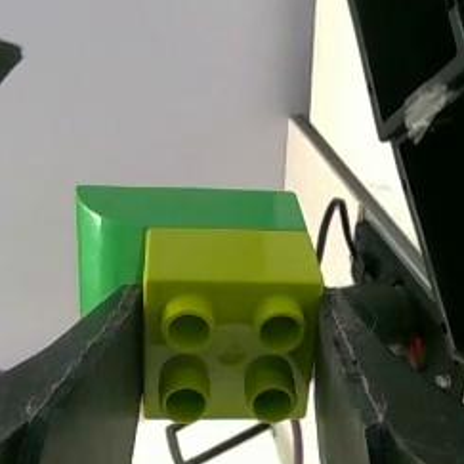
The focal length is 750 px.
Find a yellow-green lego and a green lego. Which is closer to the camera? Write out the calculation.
Yellow-green lego: at (232, 295), depth ≈ 13.0 cm
Green lego: at (117, 218), depth ≈ 15.3 cm
Comparison: 13.0 < 15.3
Closer: yellow-green lego
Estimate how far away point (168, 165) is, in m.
0.859
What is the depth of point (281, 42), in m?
0.813
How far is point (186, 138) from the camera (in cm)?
84.6
